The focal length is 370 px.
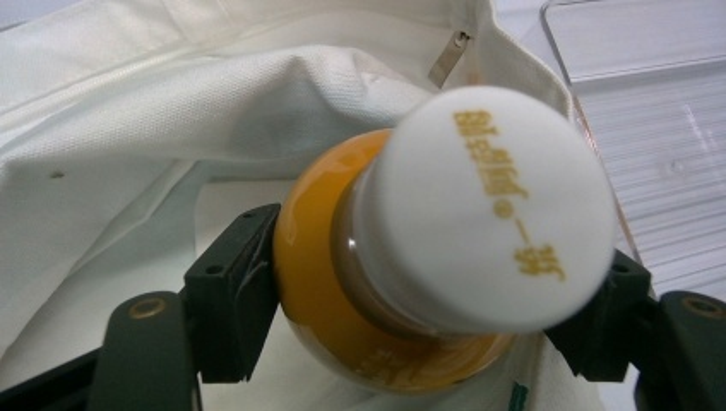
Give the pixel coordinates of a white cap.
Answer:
[478, 213]

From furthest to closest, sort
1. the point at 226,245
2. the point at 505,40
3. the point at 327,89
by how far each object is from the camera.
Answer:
the point at 327,89 > the point at 505,40 > the point at 226,245

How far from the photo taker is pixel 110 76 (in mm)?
170

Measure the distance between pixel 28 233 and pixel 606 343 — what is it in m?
0.174

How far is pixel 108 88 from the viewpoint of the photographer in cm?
17.0

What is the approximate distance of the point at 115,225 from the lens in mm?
180

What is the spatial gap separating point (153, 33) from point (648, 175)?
299 millimetres

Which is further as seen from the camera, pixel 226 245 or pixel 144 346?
pixel 226 245

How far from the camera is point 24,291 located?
0.472 ft

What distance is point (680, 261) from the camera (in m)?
0.233

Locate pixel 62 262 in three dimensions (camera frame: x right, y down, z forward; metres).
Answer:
(-0.124, 0.024, 0.152)

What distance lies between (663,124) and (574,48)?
8.0cm

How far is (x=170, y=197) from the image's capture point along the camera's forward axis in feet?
0.636

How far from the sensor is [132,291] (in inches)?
7.20

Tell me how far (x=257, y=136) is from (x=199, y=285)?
82mm

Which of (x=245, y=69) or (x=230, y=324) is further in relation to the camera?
(x=245, y=69)

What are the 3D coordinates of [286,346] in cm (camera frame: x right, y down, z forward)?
(-3.9, 7.1, 18.7)

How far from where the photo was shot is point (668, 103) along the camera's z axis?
260 mm
